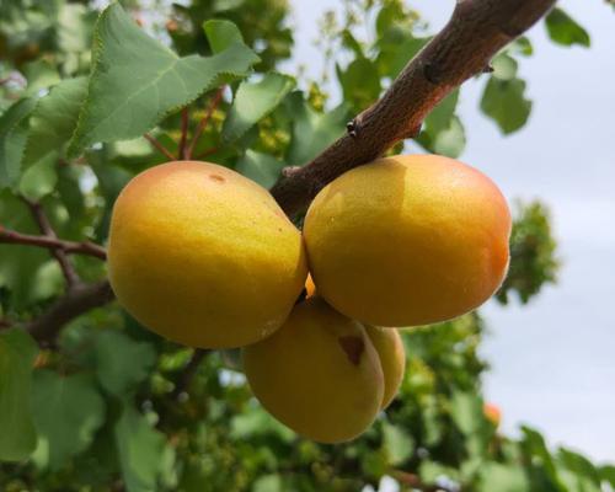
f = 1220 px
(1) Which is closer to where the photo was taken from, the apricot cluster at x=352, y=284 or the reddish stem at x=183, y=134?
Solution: The apricot cluster
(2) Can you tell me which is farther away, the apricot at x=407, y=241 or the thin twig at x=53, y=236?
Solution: The thin twig
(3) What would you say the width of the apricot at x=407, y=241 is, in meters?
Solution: Approx. 0.040 meters
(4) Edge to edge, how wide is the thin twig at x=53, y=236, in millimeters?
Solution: Approx. 4 millimeters
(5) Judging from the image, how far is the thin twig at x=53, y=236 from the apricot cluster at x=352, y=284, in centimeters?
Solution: Approx. 15.2 centimeters
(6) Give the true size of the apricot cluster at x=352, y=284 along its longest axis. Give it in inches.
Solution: Approx. 3.7 inches
